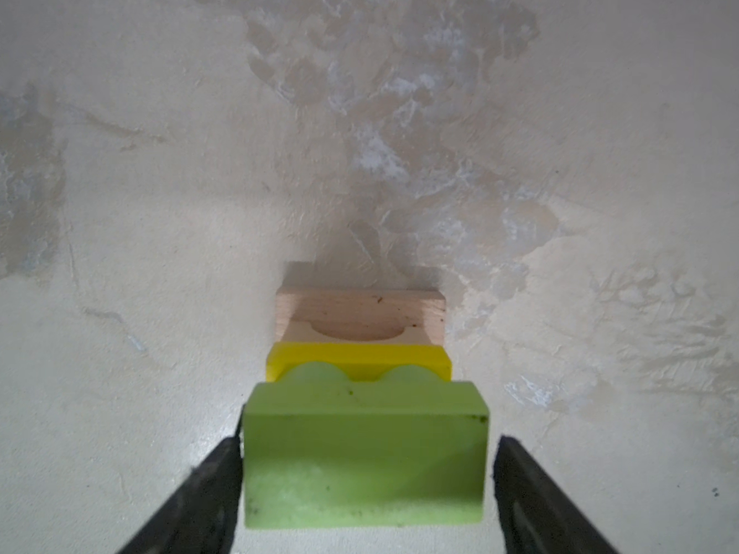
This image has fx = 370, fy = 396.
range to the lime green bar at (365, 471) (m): 0.09
